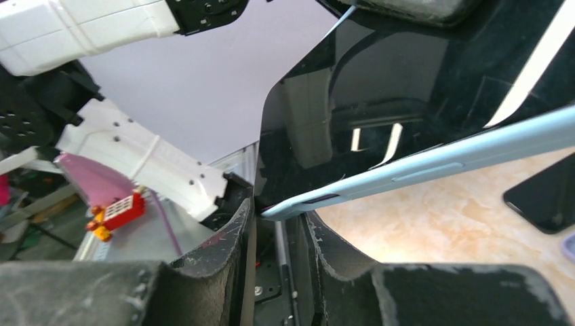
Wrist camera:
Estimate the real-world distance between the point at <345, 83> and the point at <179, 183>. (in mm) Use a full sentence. Going straight from the point at <345, 83> to the point at <179, 183> covers 327 mm.
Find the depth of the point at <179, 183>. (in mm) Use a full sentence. From the viewpoint of this photo, the point at <179, 183> is 380 mm away.
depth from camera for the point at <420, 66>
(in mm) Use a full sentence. Measured from the camera, the point at <420, 66> is 75 mm away.
